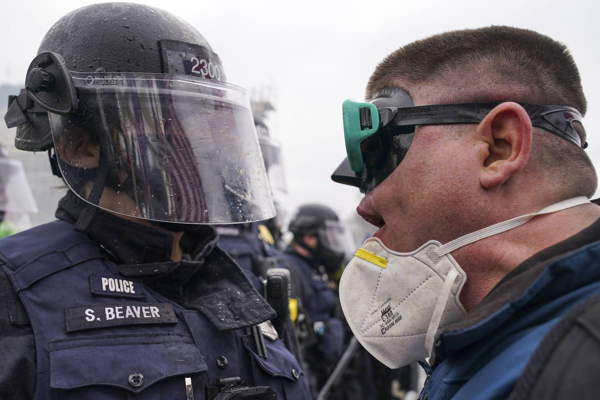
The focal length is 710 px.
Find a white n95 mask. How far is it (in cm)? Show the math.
Pixel: (411, 291)
Endpoints: (352, 331), (582, 196)
Apparent size = sqrt((582 - 352)^2 + (331 - 196)^2) = 267 px
Physical size ≈ 27.3 cm
Depth = focal length * physical size / apparent size = 710 * 27.3 / 267 = 72.6 cm
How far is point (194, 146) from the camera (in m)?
0.819
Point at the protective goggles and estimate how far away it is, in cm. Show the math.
Pixel: (398, 125)
Endpoints: (345, 143), (578, 111)
Apparent size = sqrt((578 - 345)^2 + (143 - 111)^2) = 235 px
Physical size ≈ 24.6 cm
Depth = focal length * physical size / apparent size = 710 * 24.6 / 235 = 74.3 cm
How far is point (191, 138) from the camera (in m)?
0.818
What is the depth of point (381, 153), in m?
0.758
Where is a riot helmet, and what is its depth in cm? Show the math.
Pixel: (143, 118)
Endpoints: (41, 44), (273, 213)
Apparent size = sqrt((273 - 41)^2 + (213 - 44)^2) = 287 px
Physical size ≈ 32.9 cm
Depth = focal length * physical size / apparent size = 710 * 32.9 / 287 = 81.4 cm
